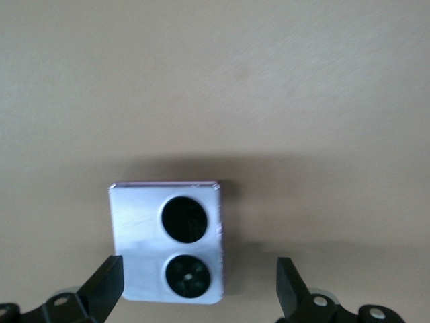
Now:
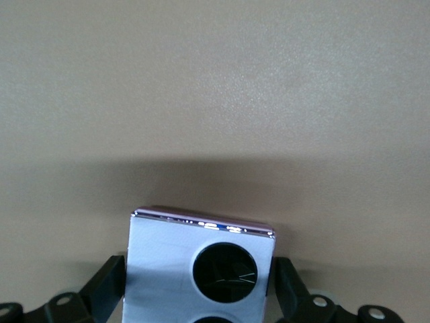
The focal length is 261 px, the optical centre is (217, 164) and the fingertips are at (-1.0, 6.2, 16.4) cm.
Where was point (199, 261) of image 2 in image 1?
[164, 213]
